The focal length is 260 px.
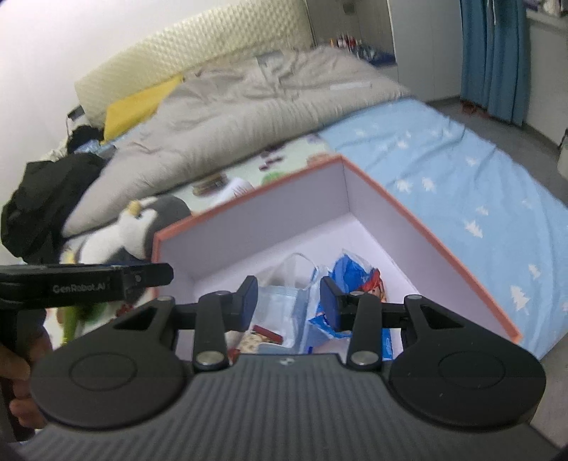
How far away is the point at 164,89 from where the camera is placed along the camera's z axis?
4.860 ft

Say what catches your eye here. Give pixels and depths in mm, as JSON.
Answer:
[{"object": "pale blue sheet", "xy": [462, 170], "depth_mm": 459}, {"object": "pale blue wrapped pack", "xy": [280, 305], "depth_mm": 299}]

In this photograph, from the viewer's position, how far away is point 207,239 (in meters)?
0.390

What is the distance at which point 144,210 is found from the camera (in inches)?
17.45

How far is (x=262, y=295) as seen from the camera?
1.040ft

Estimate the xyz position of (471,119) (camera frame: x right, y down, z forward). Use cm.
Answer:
(143.1, -78.4, 158.1)

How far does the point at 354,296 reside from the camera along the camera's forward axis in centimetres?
9.7

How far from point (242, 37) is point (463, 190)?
1.736 meters

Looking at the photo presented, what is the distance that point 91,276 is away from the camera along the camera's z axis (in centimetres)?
12.3

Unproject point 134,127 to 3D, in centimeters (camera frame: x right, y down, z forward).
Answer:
(-96.4, -58.1, 138.4)

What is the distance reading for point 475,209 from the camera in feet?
1.257

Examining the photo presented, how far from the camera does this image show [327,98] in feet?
2.417

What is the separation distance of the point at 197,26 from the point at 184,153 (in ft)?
4.659

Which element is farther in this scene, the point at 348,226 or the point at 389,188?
the point at 389,188

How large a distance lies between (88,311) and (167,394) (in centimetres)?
58.6

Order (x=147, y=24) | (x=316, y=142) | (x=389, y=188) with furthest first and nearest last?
(x=147, y=24) > (x=316, y=142) > (x=389, y=188)

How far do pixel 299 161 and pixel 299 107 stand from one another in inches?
7.37

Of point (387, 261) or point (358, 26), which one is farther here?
point (358, 26)
